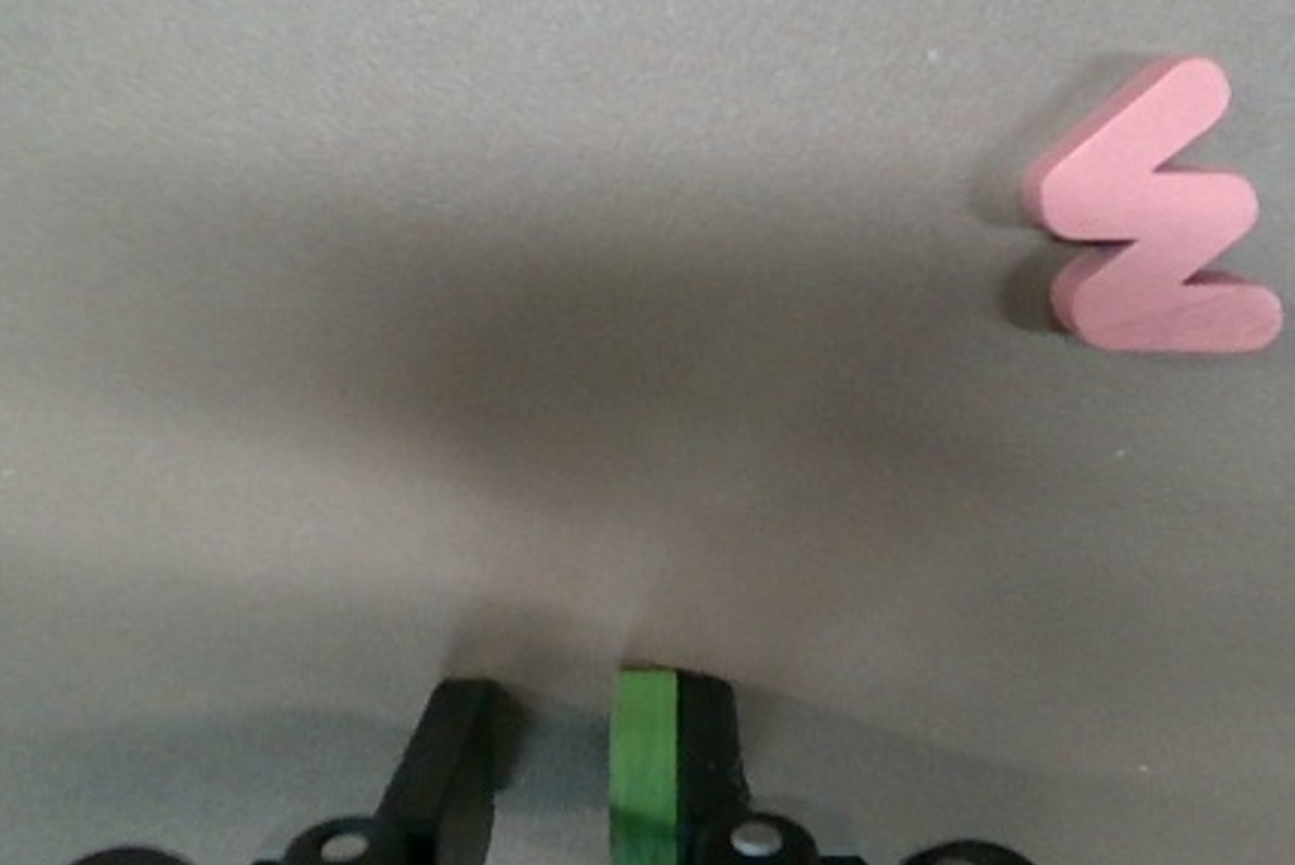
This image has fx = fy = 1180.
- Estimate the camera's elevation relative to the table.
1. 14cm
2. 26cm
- 1
